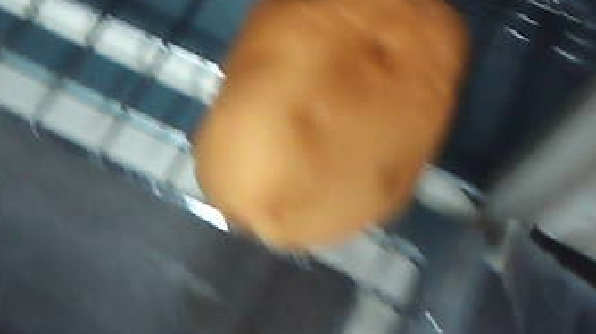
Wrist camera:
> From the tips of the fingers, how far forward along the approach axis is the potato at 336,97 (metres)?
Estimated 0.065 metres.
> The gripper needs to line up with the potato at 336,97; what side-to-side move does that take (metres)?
My estimate is 0.022 metres to the right.
